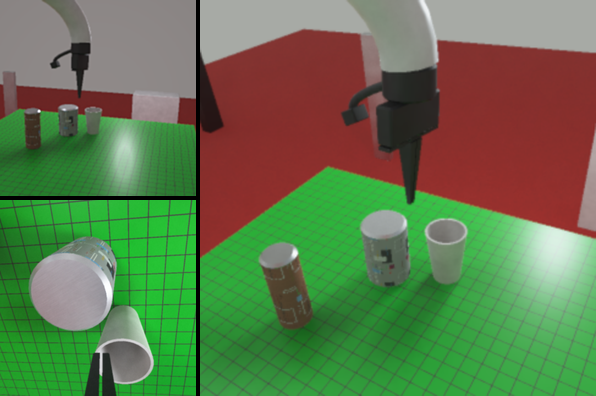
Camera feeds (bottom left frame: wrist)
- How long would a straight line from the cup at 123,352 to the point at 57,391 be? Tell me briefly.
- Roughly 209 mm.
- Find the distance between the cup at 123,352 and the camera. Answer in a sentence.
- I'd say 253 mm.
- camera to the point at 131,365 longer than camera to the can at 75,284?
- Yes.
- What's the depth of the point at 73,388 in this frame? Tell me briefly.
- 370 mm from the camera.
